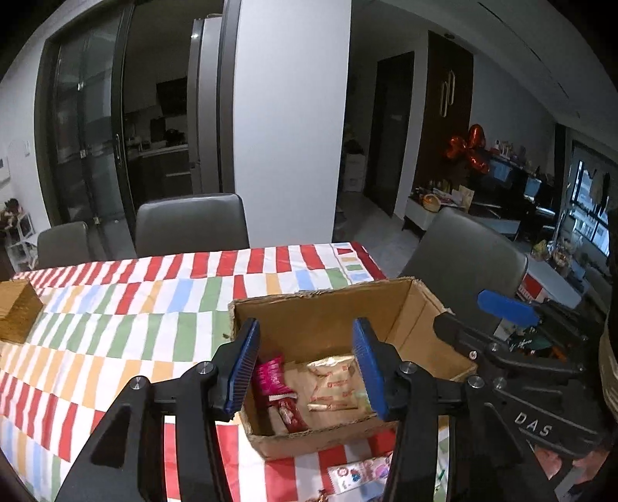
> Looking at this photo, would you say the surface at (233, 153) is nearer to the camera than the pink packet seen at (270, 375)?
No
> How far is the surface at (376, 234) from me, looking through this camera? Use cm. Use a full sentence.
The estimated depth of the surface at (376, 234) from the camera is 235.3 cm.
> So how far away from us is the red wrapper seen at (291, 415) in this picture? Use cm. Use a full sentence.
Looking through the camera, the red wrapper seen at (291, 415) is about 25.4 cm away.
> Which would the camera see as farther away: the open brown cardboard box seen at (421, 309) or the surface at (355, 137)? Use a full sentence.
Of the open brown cardboard box seen at (421, 309) and the surface at (355, 137), the one sitting further away is the surface at (355, 137).
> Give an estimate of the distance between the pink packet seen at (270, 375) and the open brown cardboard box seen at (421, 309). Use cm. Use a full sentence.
Between the pink packet seen at (270, 375) and the open brown cardboard box seen at (421, 309), the distance is 21.2 cm.
